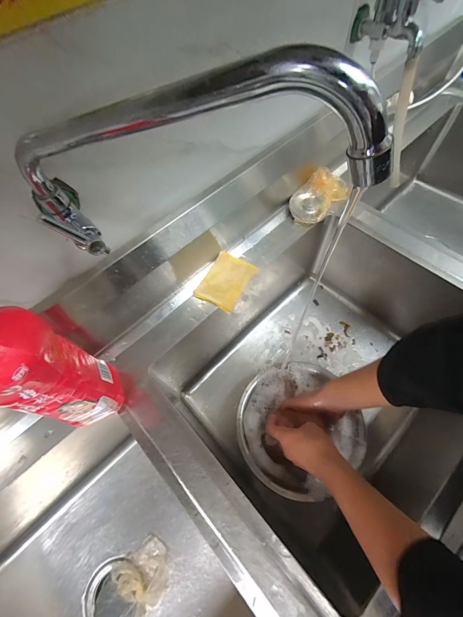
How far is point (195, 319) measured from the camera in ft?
1.630

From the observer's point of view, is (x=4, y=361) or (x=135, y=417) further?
(x=135, y=417)

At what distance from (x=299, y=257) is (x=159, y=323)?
444mm

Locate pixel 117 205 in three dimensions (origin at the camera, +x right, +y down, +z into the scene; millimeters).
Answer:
(-157, -143, 374)

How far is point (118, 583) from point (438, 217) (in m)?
1.228

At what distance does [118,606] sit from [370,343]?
74.6 cm

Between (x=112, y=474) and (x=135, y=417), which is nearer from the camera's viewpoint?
(x=135, y=417)

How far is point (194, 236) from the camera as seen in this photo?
1.485ft

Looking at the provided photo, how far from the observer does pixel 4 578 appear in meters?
0.520

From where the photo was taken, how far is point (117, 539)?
54.9 centimetres

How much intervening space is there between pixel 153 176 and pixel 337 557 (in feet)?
2.318

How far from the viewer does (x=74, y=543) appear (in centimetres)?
54.4

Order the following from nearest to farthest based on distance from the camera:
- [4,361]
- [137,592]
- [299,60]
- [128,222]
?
[299,60] → [4,361] → [128,222] → [137,592]

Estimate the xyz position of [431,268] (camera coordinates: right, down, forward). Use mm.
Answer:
(373, -74, 503)

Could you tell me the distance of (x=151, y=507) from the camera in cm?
56.7

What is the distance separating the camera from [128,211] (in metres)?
0.386

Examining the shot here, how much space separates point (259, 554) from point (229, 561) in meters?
0.039

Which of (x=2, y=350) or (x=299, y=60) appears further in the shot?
(x=2, y=350)

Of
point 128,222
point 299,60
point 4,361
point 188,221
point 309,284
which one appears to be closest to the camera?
point 299,60

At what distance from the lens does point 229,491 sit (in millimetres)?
365

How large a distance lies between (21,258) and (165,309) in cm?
22.7

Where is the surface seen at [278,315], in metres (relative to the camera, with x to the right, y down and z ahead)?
(0.129, 0.021, 0.749)

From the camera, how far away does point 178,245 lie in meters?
0.442
